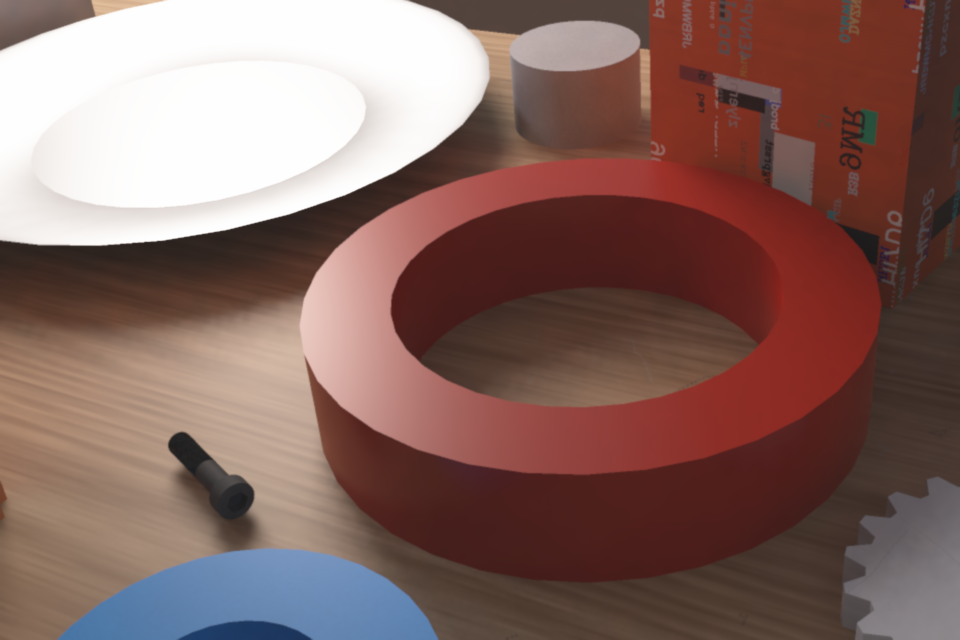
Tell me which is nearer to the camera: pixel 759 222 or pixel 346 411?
pixel 346 411

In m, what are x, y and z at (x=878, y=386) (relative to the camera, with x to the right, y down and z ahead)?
(0.079, 0.013, 0.259)

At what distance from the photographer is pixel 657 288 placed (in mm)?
293

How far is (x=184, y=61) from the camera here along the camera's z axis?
42.3 cm

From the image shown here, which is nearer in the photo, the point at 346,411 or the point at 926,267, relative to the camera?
the point at 346,411

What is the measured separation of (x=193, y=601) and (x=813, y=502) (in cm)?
10.8

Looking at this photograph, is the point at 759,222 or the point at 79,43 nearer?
the point at 759,222

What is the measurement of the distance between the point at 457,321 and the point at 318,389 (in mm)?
59

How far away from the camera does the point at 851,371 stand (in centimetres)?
22.4

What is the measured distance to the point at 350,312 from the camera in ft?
0.83

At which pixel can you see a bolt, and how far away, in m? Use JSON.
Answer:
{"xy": [213, 477], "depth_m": 0.243}

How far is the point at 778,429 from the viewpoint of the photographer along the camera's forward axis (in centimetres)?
21.3

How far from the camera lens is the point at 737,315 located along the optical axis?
0.28m

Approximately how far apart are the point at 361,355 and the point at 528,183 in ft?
0.23

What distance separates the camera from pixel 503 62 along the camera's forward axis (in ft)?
1.36

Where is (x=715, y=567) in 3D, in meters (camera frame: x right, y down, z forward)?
(0.040, 0.042, 0.221)

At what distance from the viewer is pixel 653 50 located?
0.29m

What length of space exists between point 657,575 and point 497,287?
0.09 m
